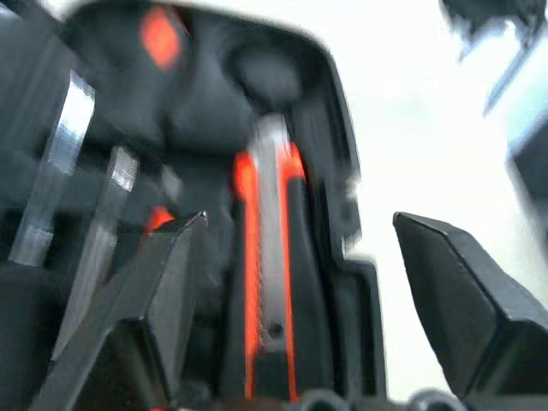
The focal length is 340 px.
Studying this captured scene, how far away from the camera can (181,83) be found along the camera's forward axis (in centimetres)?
17.0

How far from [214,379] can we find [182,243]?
0.210 feet

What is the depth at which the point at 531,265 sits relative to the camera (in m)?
0.187

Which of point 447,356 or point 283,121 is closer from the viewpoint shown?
point 447,356

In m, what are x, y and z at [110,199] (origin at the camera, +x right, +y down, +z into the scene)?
(-0.064, -0.003, 0.133)

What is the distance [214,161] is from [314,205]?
51mm

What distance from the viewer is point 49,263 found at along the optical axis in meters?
0.117

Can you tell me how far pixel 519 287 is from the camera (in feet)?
0.205

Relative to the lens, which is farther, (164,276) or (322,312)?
(322,312)

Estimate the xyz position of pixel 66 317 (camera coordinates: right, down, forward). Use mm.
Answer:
(-68, 36, 110)

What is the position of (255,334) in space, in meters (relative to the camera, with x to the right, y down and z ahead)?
(-0.006, 0.045, 0.119)

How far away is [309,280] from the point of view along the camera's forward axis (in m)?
0.131

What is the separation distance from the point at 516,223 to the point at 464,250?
168 millimetres

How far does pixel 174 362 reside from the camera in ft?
0.227

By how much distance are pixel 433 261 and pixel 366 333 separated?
5.6 cm

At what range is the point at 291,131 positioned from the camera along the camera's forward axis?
17.3cm

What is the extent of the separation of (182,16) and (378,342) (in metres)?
0.187

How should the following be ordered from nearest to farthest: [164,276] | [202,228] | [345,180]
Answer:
[164,276] < [202,228] < [345,180]

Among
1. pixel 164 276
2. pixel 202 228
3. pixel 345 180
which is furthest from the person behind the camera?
pixel 345 180

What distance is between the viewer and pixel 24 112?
0.135 metres

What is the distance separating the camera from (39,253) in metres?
0.118

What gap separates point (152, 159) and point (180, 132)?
0.064ft
